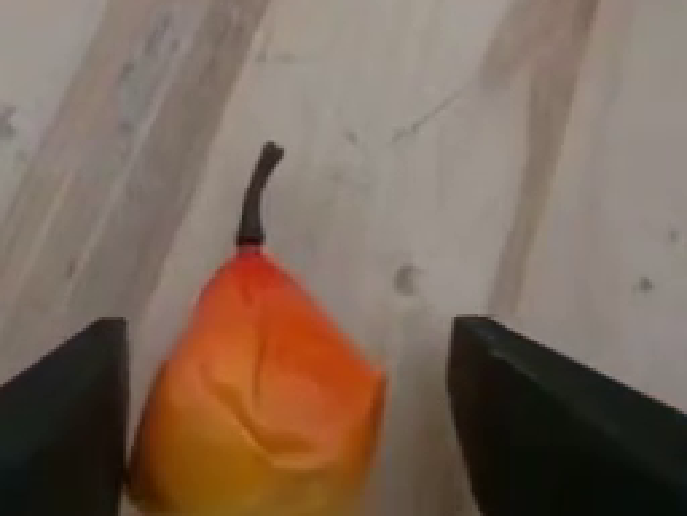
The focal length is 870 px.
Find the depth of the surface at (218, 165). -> approx. 12.6 centimetres
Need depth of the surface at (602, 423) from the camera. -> approx. 7.9 centimetres
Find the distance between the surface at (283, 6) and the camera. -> approx. 13.4 centimetres
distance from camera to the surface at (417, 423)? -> approx. 11.9 centimetres
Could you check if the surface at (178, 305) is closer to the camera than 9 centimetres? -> no
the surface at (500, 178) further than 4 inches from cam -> yes
